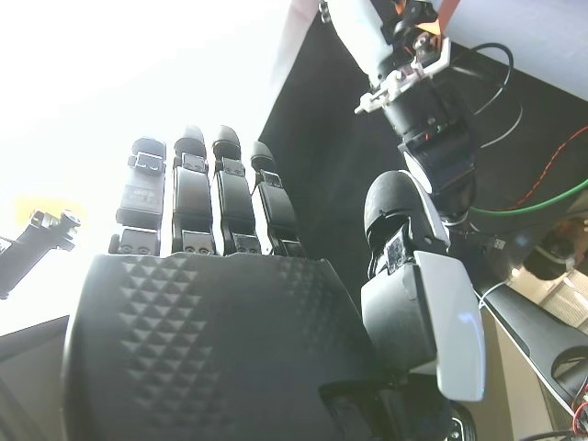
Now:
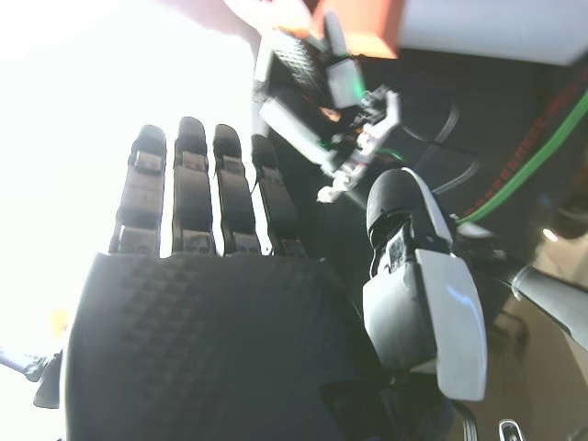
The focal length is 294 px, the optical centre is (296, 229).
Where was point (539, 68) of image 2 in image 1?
[567, 100]
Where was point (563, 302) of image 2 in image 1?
[527, 323]
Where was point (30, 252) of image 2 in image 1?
[8, 122]
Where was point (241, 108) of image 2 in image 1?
[269, 48]
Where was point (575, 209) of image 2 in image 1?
[551, 250]
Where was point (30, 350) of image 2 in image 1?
out of view
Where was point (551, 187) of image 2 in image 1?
[539, 221]
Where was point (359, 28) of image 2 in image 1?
out of view
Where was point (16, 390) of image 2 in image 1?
out of view
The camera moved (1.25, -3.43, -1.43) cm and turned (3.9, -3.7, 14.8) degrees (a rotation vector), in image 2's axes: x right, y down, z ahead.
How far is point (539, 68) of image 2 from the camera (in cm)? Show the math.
Match in image 1: (567, 100)
Lens distortion: too large to triangulate
Estimated depth ~ 58.8 cm
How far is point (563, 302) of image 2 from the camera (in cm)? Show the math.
Match in image 1: (527, 323)
Lens distortion: too large to triangulate
Estimated depth ~ 39.8 cm
